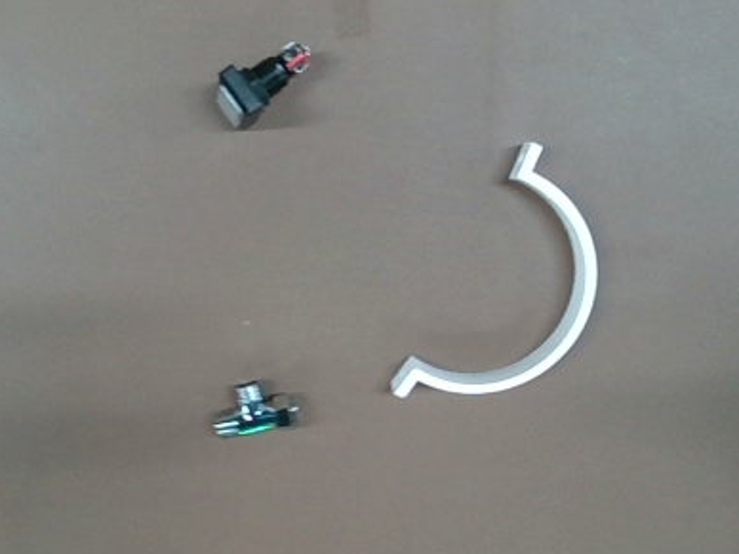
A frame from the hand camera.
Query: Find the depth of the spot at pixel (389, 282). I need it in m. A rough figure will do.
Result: That's 0.53 m.
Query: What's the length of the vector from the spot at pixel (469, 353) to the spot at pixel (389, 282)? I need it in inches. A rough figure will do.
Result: Straight line: 3 in.
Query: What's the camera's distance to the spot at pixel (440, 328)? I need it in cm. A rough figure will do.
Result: It's roughly 54 cm from the lens.
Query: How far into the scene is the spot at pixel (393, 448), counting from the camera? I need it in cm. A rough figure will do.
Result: 55 cm or so.
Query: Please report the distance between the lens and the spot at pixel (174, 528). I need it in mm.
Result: That's 543 mm.
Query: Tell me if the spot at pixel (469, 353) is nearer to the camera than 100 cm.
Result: yes
